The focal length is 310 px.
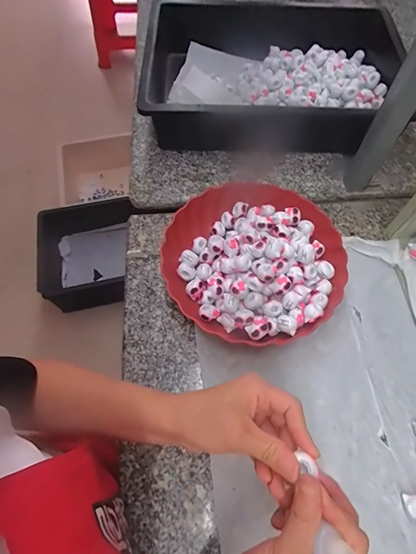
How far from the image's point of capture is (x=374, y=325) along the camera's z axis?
1.390ft

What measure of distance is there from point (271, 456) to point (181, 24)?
76.1cm

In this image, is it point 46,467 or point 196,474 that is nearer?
point 46,467

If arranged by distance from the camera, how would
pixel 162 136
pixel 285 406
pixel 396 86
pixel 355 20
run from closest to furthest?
pixel 285 406, pixel 396 86, pixel 162 136, pixel 355 20

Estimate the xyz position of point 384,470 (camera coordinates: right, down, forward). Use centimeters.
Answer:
(20.1, 22.1, 34.6)

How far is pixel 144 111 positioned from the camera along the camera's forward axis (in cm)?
47.9

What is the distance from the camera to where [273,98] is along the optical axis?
56.0cm

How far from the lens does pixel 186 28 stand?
64.6 centimetres

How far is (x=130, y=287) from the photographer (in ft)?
1.495

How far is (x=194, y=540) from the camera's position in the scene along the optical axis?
32.2 cm

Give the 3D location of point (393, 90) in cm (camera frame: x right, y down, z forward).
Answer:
(23.3, -23.4, 39.2)

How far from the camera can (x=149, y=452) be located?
35.9cm

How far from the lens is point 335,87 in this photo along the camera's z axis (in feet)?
1.750

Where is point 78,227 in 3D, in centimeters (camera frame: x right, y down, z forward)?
(-54.3, -20.4, 134.2)

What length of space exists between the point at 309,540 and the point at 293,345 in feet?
0.741

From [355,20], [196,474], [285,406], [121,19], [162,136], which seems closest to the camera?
[285,406]

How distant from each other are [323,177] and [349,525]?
0.488 metres

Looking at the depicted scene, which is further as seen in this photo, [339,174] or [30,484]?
[339,174]

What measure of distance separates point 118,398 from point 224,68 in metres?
0.649

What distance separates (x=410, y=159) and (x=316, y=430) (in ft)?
1.638

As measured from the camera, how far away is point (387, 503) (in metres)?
0.331

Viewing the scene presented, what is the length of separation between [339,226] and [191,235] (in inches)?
9.47
